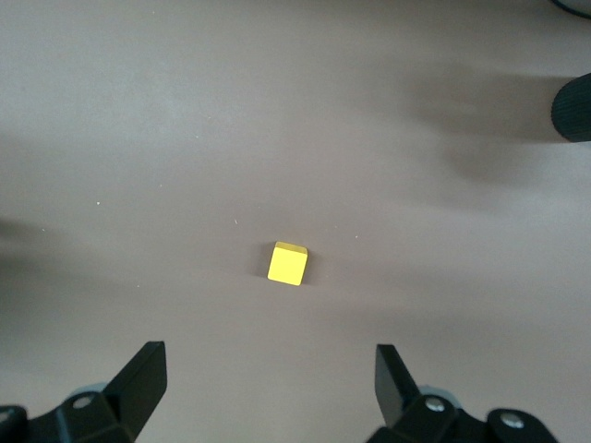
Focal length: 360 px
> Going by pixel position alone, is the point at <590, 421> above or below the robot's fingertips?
below
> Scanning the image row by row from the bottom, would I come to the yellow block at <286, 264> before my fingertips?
no
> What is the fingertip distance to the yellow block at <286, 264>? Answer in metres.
0.367
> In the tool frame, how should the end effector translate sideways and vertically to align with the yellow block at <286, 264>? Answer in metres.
0.002 to the left; 0.044 down
